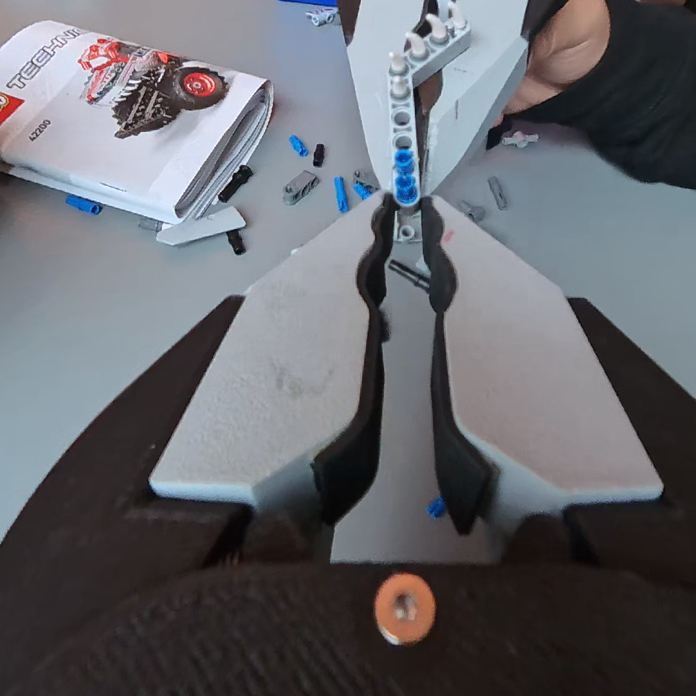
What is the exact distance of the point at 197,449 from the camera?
76 mm

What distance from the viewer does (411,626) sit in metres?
0.059

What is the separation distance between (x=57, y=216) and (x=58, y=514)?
0.224 metres

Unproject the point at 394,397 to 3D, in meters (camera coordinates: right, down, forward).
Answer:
(0.021, 0.018, 0.221)

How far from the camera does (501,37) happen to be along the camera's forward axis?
14.5 cm

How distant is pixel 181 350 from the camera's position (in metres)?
0.089

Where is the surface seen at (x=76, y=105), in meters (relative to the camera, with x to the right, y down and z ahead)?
(-0.134, -0.124, 0.258)

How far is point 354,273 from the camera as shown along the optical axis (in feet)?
0.329

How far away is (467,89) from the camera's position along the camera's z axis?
0.142 meters

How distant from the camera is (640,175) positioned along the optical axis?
0.296 m

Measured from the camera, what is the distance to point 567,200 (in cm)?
28.6

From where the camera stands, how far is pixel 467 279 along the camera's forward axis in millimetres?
96

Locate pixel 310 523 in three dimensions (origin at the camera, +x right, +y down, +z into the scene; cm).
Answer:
(-0.4, 2.3, 7.9)
